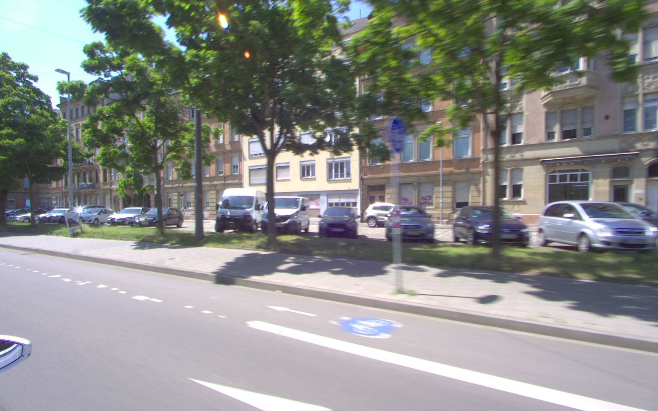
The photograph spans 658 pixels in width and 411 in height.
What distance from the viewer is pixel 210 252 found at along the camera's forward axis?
1095cm

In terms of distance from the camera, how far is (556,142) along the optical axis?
820 inches

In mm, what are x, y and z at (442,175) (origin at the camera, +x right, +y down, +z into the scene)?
(8332, -2561, 24785)

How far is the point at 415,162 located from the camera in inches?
1019

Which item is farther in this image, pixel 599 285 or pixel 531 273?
pixel 531 273

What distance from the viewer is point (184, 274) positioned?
27.7 feet

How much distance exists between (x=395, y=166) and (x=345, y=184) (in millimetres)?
4707

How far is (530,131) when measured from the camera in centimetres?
2171

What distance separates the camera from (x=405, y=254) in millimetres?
9673

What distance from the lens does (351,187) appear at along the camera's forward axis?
28.8m

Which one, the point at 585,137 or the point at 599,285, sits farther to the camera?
the point at 585,137

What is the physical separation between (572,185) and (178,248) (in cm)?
2675

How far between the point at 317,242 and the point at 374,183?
1577 cm

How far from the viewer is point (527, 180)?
860 inches

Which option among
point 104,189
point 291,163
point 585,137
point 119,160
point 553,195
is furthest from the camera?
point 104,189

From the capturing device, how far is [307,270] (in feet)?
26.3

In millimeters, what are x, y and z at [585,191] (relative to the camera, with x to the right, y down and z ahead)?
(18538, -1374, 24346)

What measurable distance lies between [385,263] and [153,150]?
12884 millimetres

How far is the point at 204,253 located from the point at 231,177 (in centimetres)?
2687

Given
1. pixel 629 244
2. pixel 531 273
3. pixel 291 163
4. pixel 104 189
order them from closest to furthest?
1. pixel 531 273
2. pixel 629 244
3. pixel 291 163
4. pixel 104 189

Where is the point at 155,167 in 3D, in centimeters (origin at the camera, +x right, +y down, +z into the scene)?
(-808, -198, 1561)

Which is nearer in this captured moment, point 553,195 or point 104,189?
point 553,195

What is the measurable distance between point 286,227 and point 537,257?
33.1ft
